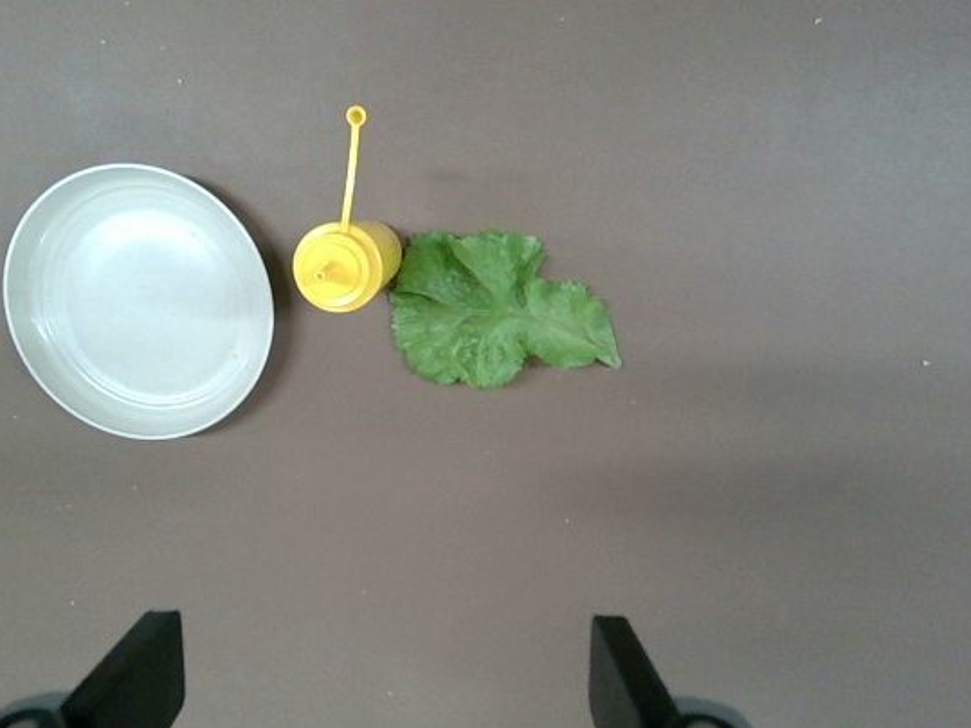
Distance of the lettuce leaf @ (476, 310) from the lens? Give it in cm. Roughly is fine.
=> roughly 50 cm
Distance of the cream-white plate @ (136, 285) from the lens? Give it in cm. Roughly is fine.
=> roughly 51 cm
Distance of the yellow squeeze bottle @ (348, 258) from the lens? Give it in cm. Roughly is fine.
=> roughly 35 cm
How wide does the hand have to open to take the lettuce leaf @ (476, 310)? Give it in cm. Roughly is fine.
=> roughly 10 cm
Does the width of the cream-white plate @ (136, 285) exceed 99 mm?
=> yes
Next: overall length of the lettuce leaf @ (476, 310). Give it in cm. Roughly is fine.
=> roughly 15 cm
